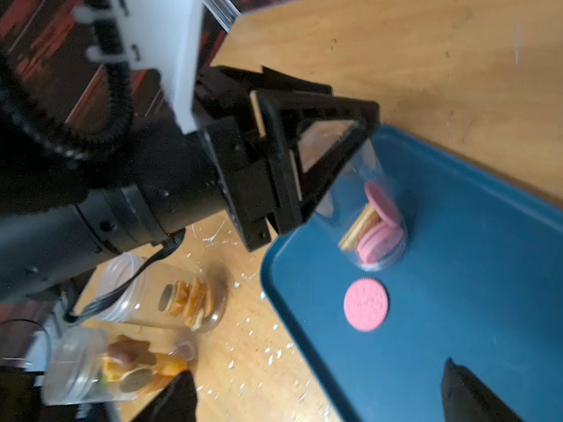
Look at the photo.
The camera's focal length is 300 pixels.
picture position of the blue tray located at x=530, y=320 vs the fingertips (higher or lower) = higher
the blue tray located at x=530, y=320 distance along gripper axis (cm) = 9.2
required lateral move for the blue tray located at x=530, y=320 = right
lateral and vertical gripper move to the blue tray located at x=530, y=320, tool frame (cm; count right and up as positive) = 14.6, -6.5
